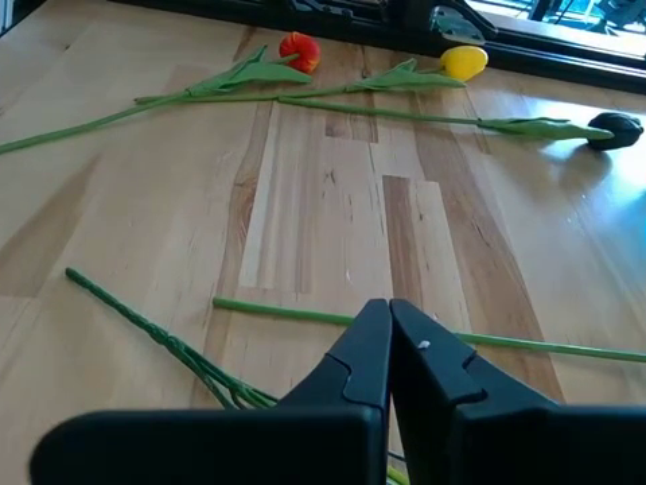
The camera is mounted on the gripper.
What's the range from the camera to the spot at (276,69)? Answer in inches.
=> About 15.1 inches from the camera.
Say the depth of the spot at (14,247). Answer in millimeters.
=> Approximately 240 millimeters.
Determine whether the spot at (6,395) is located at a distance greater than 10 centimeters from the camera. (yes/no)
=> yes
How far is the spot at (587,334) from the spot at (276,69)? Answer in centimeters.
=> About 31.6 centimeters apart.
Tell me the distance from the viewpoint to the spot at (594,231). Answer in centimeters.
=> 31.6 centimeters.
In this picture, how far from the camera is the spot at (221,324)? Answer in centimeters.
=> Roughly 22.4 centimeters.
